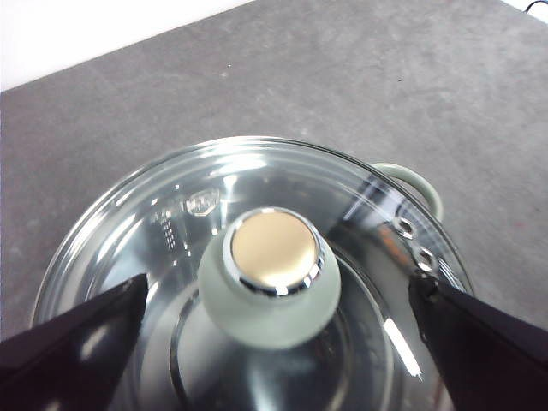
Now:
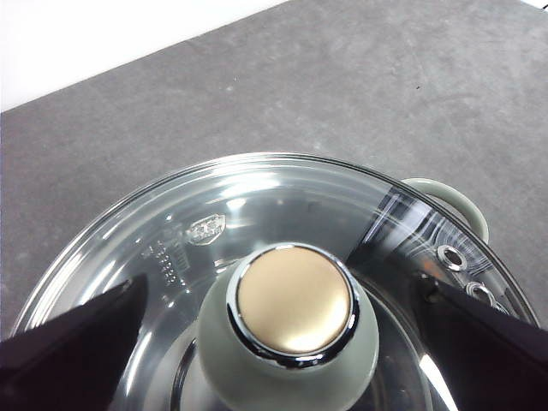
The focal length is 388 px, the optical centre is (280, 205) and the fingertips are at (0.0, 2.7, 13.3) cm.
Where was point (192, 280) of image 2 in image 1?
[191, 244]
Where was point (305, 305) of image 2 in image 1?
[283, 253]
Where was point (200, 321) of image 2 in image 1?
[201, 268]
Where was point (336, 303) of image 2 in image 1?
[306, 252]
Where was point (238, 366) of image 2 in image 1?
[231, 299]
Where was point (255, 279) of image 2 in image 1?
[246, 233]
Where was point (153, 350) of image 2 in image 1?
[159, 298]
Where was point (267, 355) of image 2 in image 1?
[255, 288]
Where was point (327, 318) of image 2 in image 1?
[299, 262]
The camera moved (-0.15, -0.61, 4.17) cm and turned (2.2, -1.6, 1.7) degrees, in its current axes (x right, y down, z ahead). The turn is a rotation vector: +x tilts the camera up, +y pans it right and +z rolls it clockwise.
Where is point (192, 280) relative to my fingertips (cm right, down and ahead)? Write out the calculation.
In image 1: (191, 244)
Lens distortion: small
Without the rotation = (191, 244) rotated by (-2.2, 1.6, -1.7) degrees = (203, 261)
Shift in y = 261 − 280 = -19 px
Pixels from centre = 261 − 205 = 56 px
Depth = (focal length × move down − pixels from centre × move ahead) ÷ shift = (388 × (-0.61) − 56 × 4.17) ÷ (-19) = (-236.68 − 233.52) ÷ (-19) = -470.2 ÷ (-19) = 24.7 cm
Right of the camera = (x − centre x) × depth ÷ focal length = (192 − 280) × 24.7 ÷ 388 = -5.6 cm
Down from the camera = (y − centre y) × depth ÷ focal length = (280 − 205) × 24.7 ÷ 388 = 4.8 cm
From the fingertips = (right, down, depth) − fingertips = (-5.6, 4.8, 24.7) − (0.0, 2.7, 13.3) = (-5.6, 2.1, 11.4) cm
Between the fingers? no
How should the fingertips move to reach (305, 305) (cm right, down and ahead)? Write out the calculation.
In image 1: (283, 253)
Lens distortion: small
Without the rotation = (283, 253) rotated by (-2.2, 1.6, -1.7) degrees = (296, 268)
Shift in y = 268 − 305 = -37 px
Pixels from centre = 268 − 205 = 63 px
Depth = (focal length × move down − pixels from centre × move ahead) ÷ shift = (388 × (-0.61) − 63 × 4.17) ÷ (-37) = (-236.68 − 262.71) ÷ (-37) = -499.39 ÷ (-37) = 13.5 cm
Right of the camera = (x − centre x) × depth ÷ focal length = (305 − 280) × 13.5 ÷ 388 = 0.9 cm
Down from the camera = (y − centre y) × depth ÷ focal length = (305 − 205) × 13.5 ÷ 388 = 3.5 cm
From the fingertips = (right, down, depth) − fingertips = (0.9, 3.5, 13.5) − (0.0, 2.7, 13.3) = (0.9, 0.8, 0.2) cm
Between the fingers? yes
